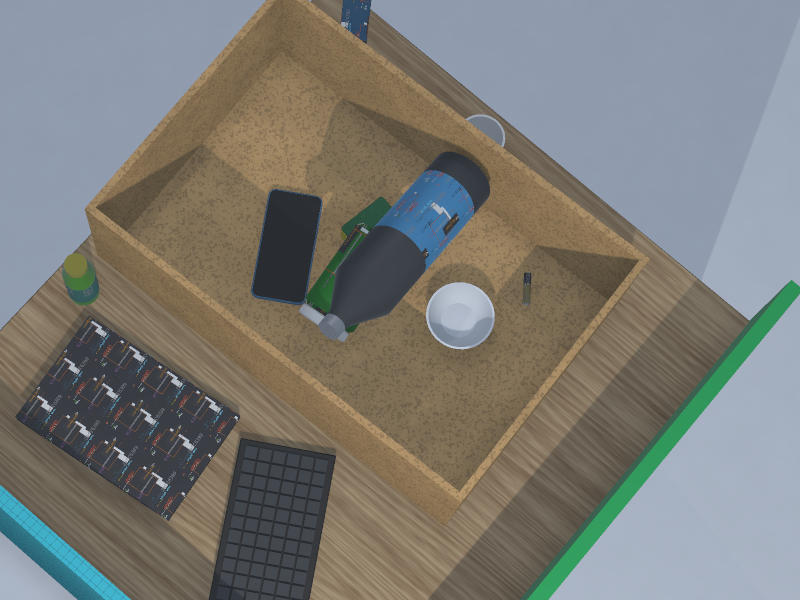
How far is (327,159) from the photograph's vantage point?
9.135ft

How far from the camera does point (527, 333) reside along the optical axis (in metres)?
2.743

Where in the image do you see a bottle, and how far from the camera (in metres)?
(405, 242), 2.549 metres

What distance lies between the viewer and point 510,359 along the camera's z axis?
273.3 cm

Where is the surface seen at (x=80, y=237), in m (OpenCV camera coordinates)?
(-0.588, -0.115, 3.677)

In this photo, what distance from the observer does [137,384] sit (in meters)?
2.672

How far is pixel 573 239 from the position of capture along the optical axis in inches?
104.52

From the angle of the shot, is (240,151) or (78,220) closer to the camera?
(240,151)

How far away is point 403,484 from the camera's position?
2617 mm

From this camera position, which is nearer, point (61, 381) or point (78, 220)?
point (61, 381)

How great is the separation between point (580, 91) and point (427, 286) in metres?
1.175

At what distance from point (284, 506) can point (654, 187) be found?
1388mm

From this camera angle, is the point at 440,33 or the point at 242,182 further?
the point at 440,33

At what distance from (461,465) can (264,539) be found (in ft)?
0.930

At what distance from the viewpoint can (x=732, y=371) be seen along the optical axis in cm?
255.1

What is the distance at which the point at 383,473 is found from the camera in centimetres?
264.8

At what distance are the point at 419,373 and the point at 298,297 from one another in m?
0.195

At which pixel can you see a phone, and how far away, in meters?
(286,247), 2.740 meters

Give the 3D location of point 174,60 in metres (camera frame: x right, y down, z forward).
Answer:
(-0.426, -0.453, 3.774)
